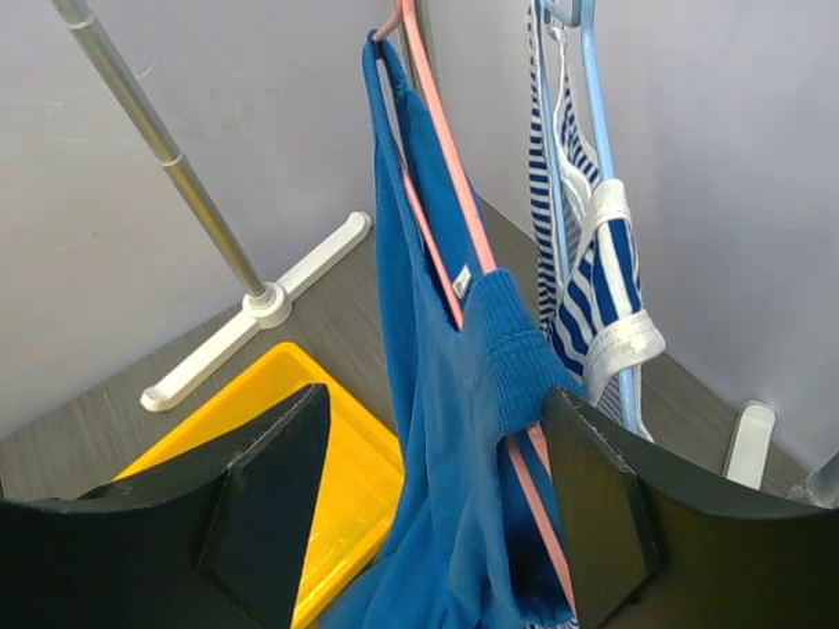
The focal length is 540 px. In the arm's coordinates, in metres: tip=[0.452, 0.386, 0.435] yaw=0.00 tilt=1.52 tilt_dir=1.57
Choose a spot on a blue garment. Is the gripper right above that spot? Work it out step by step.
Blue garment: pixel (459, 579)
Going straight down, the gripper lands at: (484, 613)
Offset right in the picture ≈ -0.013 m
Offset up in the picture ≈ 0.009 m
Picture right, in the arm's axes = (cos(yaw), sin(yaw)) = (cos(0.00), sin(0.00)) = (1.000, 0.000)
Picture up, in the arm's axes = (-sin(yaw), cos(yaw)) = (0.000, 1.000)
Move = offset right × picture right + offset up × picture up = -0.013 × (1.000, 0.000) + 0.009 × (0.000, 1.000) = (-0.013, 0.009) m
New position = tip + move = (0.452, 0.386) + (-0.013, 0.009) = (0.439, 0.395) m
Length of the move = √((-0.013)² + 0.009²) = 0.016 m
Lined up (within 0.02 m)? 0.016 < 0.02, so yes
